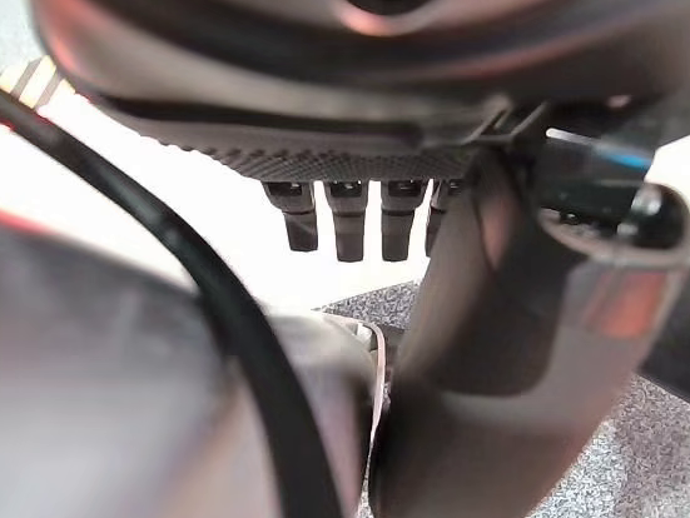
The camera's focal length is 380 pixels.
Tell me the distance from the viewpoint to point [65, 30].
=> ~5.5 cm
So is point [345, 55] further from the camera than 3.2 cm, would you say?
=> yes
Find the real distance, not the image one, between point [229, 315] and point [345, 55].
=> ~4.7 cm
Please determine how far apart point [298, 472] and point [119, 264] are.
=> ~4.7 cm
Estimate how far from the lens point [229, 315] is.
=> ~7.2 cm
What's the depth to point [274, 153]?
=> ~8.2 cm
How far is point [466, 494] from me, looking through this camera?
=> ~7.9 cm
